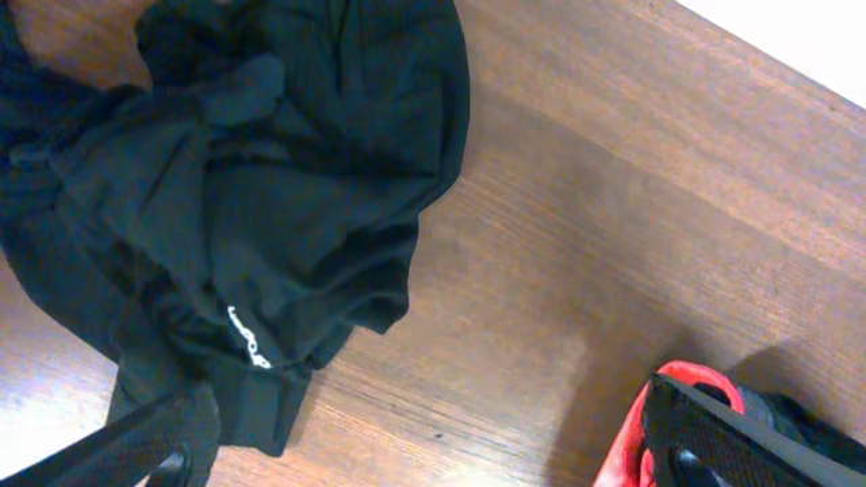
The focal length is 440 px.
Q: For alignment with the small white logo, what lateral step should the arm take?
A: Seen from the wrist camera, the small white logo is offset from the fingertips by 10.9 centimeters left.
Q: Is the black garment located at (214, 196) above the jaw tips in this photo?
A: Yes.
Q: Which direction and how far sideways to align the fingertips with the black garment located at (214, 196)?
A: Measured sideways from the fingers, the position of the black garment located at (214, 196) is 11.8 centimeters left.
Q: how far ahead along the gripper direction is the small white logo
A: Only counting the approach direction, the small white logo is forward of the fingertip plane by 14.3 centimeters.
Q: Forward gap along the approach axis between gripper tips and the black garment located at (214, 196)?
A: The along-axis distance from the fingertips to the black garment located at (214, 196) works out to 15.1 centimeters.
